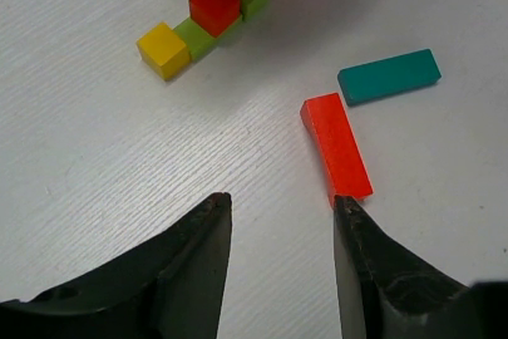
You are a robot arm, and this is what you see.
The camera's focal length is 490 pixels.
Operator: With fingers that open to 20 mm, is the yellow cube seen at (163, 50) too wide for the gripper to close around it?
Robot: yes
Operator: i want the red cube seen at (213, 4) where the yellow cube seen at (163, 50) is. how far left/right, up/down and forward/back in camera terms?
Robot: 34 mm left, 32 mm down, 1 mm back
